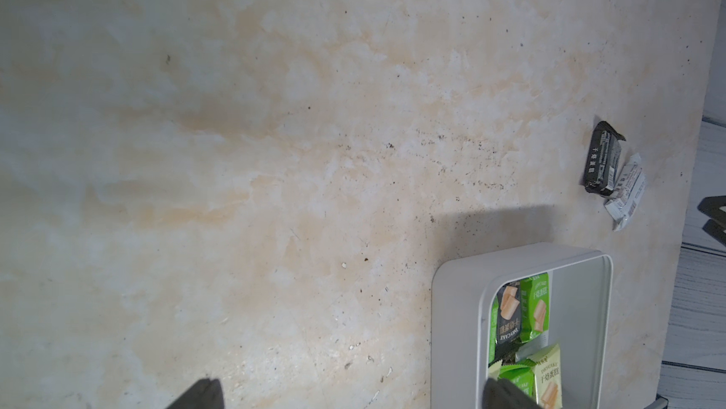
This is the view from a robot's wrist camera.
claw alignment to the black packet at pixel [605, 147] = right 0.318 m and up 0.007 m
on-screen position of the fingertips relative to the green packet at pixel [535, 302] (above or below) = below
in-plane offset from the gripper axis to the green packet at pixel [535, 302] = right 0.202 m and down 0.115 m
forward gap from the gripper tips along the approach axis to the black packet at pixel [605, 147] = 0.273 m
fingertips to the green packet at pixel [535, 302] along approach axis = 0.161 m
